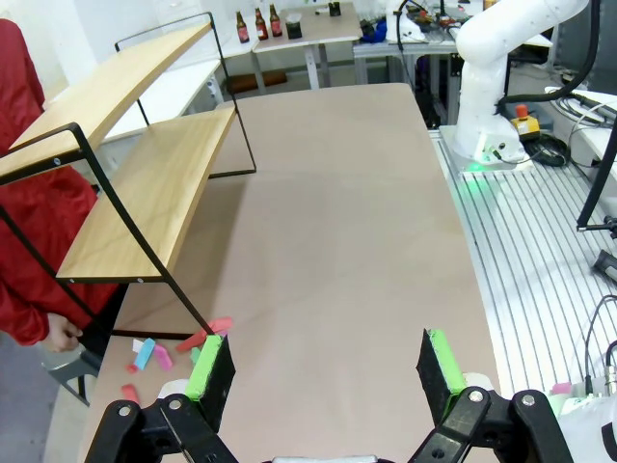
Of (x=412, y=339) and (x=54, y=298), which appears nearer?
(x=412, y=339)

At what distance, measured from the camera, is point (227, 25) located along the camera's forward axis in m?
2.013

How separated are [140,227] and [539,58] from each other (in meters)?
2.599

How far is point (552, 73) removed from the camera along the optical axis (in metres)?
2.237

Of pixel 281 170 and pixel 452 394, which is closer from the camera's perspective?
pixel 452 394

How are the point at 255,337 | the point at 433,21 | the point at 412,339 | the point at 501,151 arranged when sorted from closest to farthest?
1. the point at 412,339
2. the point at 255,337
3. the point at 501,151
4. the point at 433,21

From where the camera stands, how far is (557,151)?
2.811 feet

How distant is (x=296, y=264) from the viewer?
563 millimetres

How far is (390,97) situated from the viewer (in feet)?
2.979

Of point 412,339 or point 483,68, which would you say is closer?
point 412,339

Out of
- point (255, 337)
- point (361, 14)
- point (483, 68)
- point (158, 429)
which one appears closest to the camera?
point (158, 429)

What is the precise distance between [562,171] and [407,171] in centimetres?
55.1

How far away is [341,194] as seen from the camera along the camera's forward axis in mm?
664

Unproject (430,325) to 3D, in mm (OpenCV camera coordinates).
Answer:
(161, 121, 457)

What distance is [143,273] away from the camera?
0.379 metres

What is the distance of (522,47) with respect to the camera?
1.891m

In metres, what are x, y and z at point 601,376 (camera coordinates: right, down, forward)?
(0.507, 0.245, 0.431)

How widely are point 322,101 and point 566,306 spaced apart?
2.628 ft

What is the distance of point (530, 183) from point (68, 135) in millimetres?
976

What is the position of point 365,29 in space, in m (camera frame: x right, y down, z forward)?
(0.298, -1.205, 1.767)

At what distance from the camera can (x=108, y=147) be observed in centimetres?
112.8

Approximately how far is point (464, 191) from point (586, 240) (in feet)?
1.121

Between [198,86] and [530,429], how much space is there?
4.596ft
